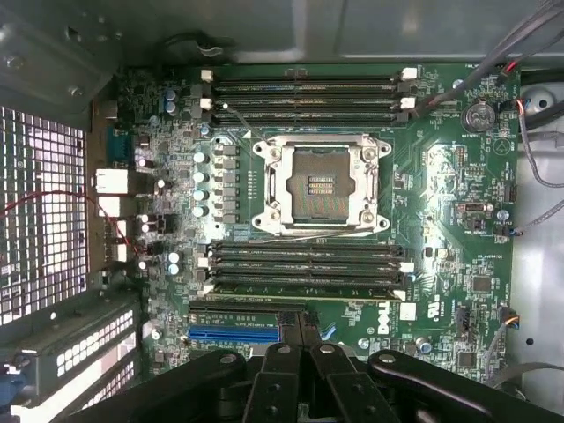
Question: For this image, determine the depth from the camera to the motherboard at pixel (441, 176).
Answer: Roughly 10.2 inches.

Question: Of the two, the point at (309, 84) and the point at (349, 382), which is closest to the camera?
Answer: Should be the point at (349, 382).

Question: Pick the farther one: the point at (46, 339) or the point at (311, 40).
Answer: The point at (311, 40) is farther.

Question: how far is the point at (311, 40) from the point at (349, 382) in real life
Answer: roughly 8.5 inches

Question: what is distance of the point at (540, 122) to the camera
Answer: Roughly 10.4 inches from the viewpoint.

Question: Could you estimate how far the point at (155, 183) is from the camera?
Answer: Estimated at 10.8 inches.

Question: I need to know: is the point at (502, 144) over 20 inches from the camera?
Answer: no

